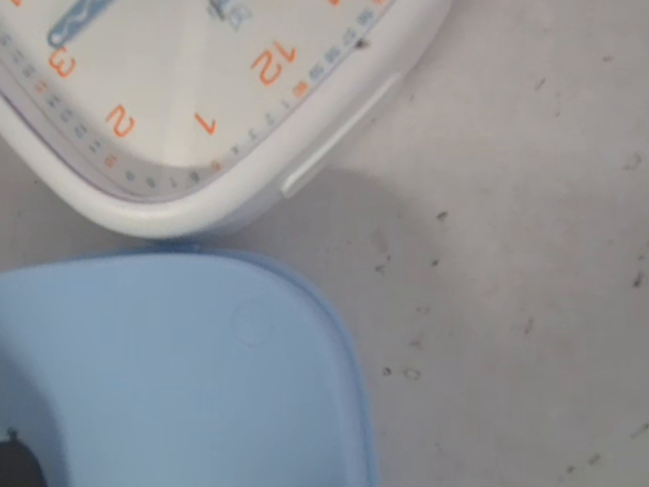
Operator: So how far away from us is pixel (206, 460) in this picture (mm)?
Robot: roughly 102 mm
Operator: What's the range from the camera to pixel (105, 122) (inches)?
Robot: roughly 4.7 in
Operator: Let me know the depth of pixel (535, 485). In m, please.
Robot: roughly 0.134 m
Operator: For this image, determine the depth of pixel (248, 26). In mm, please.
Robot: roughly 121 mm
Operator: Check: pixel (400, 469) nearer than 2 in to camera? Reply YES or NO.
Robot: NO
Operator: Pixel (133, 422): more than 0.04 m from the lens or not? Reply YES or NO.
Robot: YES
